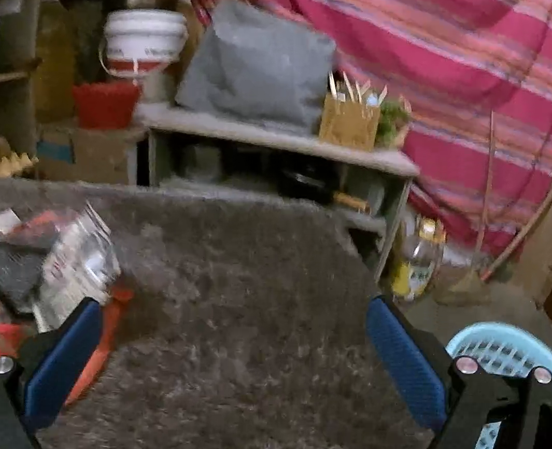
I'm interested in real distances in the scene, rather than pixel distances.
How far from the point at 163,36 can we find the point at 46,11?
40.8 centimetres

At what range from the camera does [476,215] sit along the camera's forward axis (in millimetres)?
1238

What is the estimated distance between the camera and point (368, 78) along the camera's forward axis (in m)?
1.043

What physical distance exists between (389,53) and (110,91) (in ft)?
3.112

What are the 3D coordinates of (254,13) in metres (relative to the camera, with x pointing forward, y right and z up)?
(0.785, -0.044, 0.615)

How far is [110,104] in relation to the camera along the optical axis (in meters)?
0.748

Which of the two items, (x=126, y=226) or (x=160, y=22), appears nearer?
(x=126, y=226)

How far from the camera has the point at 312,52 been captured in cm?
77.2

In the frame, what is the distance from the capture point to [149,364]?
0.773 ft

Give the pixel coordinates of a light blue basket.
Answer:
(512, 361)

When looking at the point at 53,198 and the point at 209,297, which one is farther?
the point at 53,198

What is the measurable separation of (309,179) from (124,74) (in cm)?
68.6

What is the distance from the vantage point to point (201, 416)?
0.204 metres

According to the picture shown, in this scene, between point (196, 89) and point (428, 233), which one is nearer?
point (196, 89)

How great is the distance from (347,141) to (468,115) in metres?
0.701

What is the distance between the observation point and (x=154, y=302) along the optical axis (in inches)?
11.86

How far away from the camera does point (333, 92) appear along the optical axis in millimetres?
821

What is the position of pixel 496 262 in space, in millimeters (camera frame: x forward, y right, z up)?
(1293, 1095, -200)
